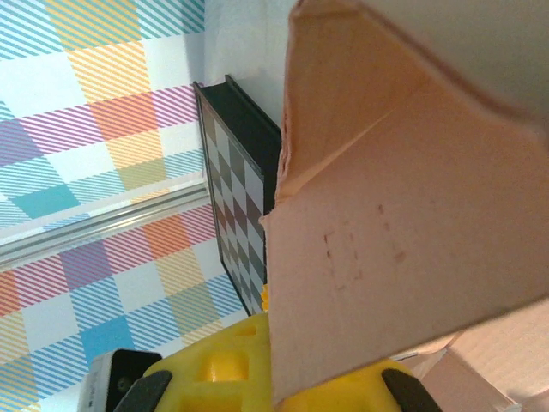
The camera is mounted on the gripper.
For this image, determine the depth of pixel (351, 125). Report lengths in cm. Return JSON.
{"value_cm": 7.9}
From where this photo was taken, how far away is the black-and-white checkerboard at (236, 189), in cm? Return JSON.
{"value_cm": 37.5}
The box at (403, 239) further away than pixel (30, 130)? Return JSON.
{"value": false}
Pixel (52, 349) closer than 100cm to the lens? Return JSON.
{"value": true}
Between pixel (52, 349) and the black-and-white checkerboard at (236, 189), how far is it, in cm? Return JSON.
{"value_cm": 55.0}
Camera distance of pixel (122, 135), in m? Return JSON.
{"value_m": 0.548}
